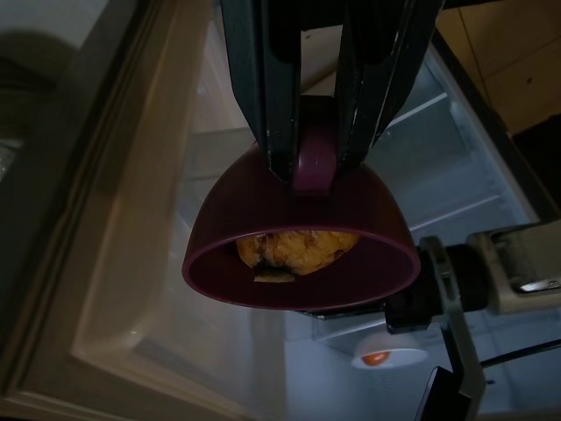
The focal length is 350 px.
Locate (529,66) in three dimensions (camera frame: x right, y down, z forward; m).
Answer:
(0.673, -0.406, 0.929)

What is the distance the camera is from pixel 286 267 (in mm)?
158

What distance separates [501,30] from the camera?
2.830ft

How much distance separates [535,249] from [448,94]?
19.43 inches

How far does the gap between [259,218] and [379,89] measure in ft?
0.151

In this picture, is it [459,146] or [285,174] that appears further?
[459,146]

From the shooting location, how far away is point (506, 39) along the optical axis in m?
0.878

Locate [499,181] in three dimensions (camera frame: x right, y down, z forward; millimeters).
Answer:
(328, -53, 517)

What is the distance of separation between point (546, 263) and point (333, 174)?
236 millimetres

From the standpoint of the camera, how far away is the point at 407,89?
7.1 cm

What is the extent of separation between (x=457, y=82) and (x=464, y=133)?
10.2 centimetres

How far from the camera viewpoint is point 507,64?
3.029ft

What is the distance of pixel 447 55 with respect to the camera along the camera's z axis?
682mm

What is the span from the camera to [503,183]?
50.4 centimetres

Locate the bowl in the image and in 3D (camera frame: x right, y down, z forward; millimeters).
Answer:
[301,240], at (9, 11, 154)

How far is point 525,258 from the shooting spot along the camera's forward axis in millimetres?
249

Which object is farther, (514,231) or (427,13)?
(514,231)

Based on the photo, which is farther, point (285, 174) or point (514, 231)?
point (514, 231)
